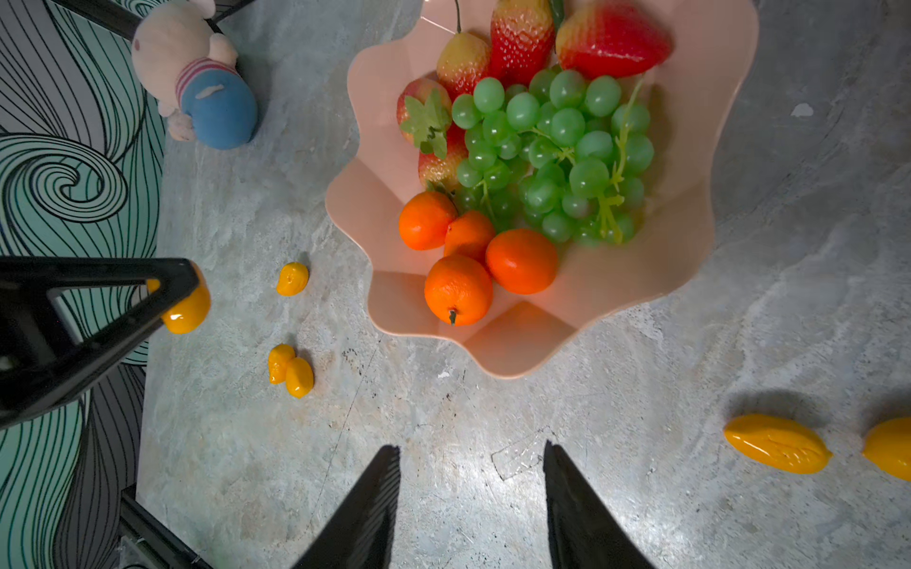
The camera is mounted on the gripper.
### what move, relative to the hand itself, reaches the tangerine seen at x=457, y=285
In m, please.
left 0.004 meters, then up 0.003 meters, then forward 0.100 meters

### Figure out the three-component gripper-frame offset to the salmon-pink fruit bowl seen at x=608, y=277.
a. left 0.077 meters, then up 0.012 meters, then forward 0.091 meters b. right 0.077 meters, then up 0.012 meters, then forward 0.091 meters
b

